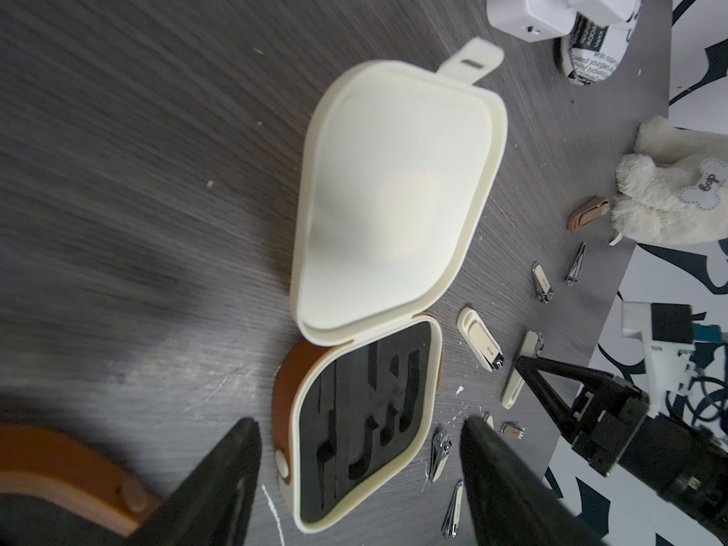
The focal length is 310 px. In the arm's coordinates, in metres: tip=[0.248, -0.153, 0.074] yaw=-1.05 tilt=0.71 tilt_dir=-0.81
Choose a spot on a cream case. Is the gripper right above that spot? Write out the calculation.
Cream case: at (364, 425)
Spot straight below the gripper: (270, 350)
Gap right in the image ≈ 0.042 m
Gap up in the image ≈ -0.054 m
Image right, in the arm's axes = (cos(yaw), sin(yaw)) = (cos(-1.05), sin(-1.05)) = (0.498, -0.867)
Image up, in the arm's axes = (-sin(yaw), cos(yaw)) = (0.867, 0.498)
Move = gap right × image right + gap up × image up = 0.042 × (0.498, -0.867) + (-0.054) × (0.867, 0.498) = (-0.026, -0.063) m
New position = tip + move = (0.248, -0.153) + (-0.026, -0.063) = (0.222, -0.216) m
Length of the move = √((-0.026)² + (-0.063)²) = 0.068 m
Lined up (within 0.02 m)? 0.068 ≥ 0.02, so no
